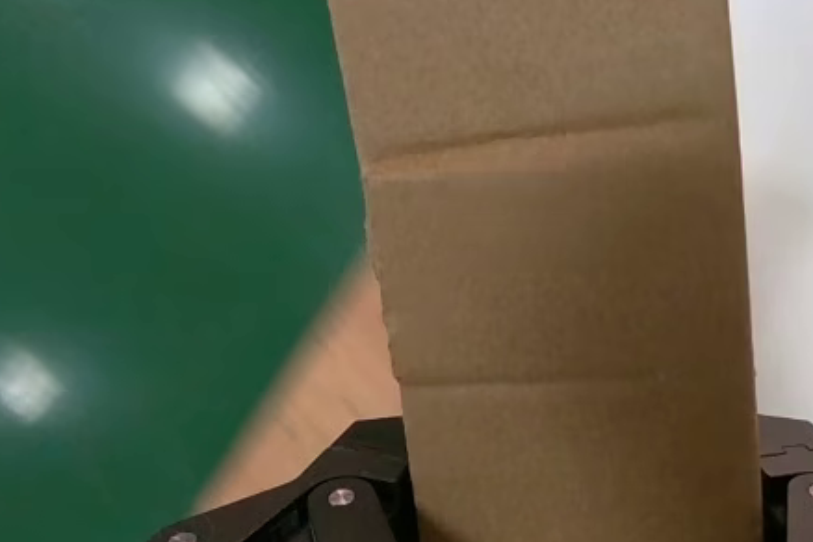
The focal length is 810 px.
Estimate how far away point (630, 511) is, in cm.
12.5
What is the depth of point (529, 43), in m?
0.111
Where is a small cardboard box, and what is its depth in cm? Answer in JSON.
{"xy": [535, 26], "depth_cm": 11.0}
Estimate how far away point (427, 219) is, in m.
0.119
